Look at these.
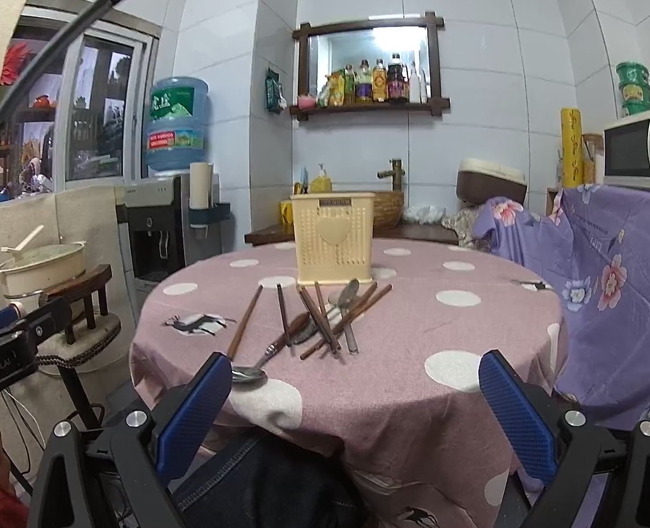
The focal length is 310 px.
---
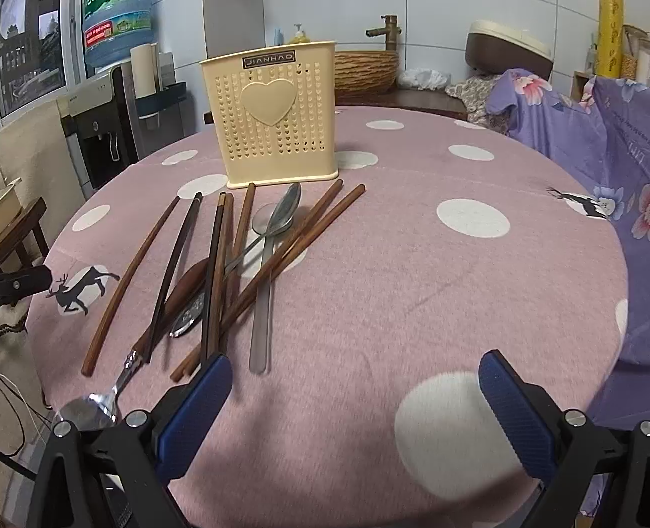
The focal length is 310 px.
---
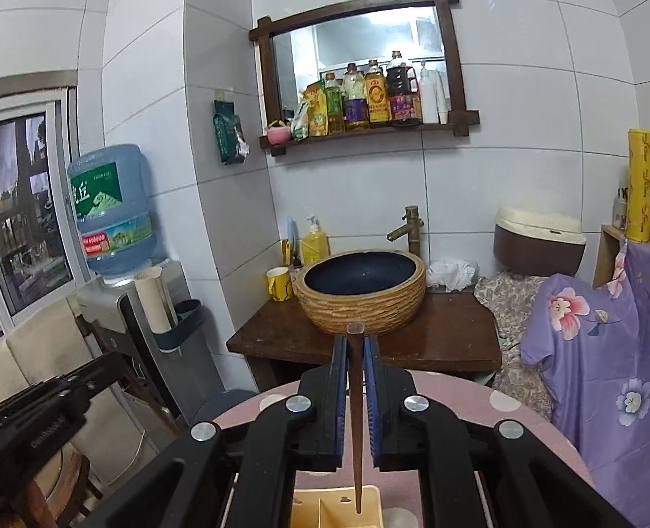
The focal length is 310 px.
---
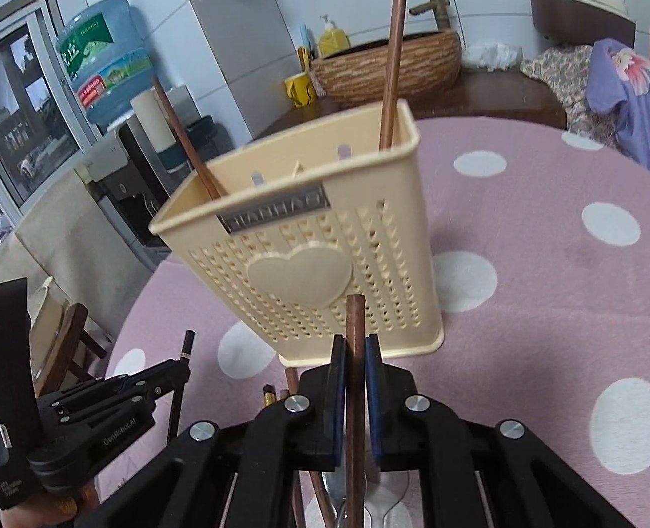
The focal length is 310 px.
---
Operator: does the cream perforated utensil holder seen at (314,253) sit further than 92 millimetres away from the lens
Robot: Yes.
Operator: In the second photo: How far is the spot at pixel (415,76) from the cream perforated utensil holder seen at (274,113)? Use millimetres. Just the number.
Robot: 904
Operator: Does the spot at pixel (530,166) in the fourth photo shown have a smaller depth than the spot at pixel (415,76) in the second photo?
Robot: Yes.
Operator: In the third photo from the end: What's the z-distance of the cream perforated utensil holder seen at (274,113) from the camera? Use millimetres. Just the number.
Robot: 285
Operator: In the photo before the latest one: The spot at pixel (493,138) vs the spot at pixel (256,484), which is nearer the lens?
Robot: spot at pixel (256,484)
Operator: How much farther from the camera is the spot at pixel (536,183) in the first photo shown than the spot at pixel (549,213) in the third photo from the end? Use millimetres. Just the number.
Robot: 897
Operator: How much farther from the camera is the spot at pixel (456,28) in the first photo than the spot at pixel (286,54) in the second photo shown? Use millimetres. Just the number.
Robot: 827
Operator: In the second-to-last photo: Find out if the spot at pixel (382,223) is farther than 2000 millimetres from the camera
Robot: No.
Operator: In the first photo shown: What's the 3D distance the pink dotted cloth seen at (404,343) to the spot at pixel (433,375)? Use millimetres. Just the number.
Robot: 66
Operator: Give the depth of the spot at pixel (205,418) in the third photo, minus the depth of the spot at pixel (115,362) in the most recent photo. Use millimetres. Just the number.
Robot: 575
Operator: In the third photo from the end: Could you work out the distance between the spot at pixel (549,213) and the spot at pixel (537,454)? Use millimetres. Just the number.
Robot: 289
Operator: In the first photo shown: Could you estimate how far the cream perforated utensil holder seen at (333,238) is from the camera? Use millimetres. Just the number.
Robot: 514
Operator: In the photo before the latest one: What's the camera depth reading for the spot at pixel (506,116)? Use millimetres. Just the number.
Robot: 789
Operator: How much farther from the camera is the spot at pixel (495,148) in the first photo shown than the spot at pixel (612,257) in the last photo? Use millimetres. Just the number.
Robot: 1005
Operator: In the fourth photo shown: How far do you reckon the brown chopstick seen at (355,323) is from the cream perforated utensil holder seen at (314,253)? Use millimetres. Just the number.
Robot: 41
